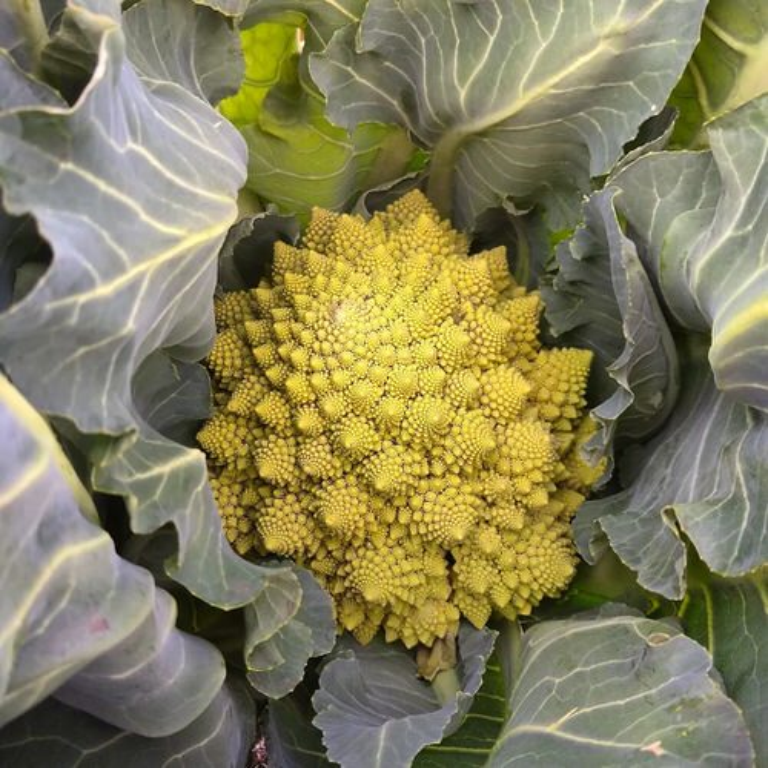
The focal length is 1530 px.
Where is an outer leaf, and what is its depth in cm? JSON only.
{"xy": [613, 324], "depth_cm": 58.5}
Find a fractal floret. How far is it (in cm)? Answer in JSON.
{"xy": [398, 426], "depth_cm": 56.7}
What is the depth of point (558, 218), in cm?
61.7
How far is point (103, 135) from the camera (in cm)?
45.9
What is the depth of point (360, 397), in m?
0.56
